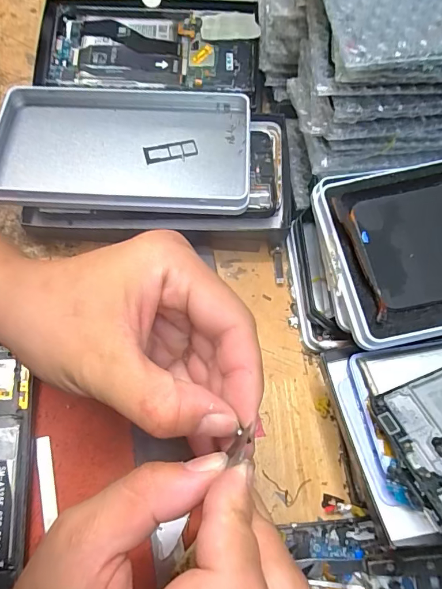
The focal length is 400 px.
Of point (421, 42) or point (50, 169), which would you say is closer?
point (421, 42)

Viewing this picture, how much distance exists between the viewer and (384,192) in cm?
25.5

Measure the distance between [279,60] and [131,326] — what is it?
27.3 centimetres

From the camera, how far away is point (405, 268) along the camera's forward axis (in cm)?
24.2

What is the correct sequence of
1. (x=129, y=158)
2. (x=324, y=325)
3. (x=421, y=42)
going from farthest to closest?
(x=129, y=158) → (x=324, y=325) → (x=421, y=42)

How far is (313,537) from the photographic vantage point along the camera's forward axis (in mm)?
230

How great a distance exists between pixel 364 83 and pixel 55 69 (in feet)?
0.78

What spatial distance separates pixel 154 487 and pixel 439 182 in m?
0.24

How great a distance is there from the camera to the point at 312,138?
277 mm

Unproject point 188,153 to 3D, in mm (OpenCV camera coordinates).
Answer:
(-26, -102, 306)

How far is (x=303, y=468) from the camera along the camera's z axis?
0.25 metres

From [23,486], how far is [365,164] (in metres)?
0.30

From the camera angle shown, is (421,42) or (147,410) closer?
(147,410)

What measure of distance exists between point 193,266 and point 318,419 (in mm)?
156

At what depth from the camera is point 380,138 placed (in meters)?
0.27

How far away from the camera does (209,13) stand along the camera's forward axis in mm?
346

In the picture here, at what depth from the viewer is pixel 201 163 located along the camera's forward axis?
1.007 ft

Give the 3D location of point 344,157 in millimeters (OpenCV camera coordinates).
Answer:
(78, -87, 279)

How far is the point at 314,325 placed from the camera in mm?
282

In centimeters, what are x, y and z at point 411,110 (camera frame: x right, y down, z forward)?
(10.6, -10.2, 24.9)

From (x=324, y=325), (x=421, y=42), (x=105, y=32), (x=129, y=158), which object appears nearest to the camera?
(x=421, y=42)

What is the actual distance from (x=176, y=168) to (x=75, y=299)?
6.72 inches

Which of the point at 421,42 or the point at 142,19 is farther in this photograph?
the point at 142,19
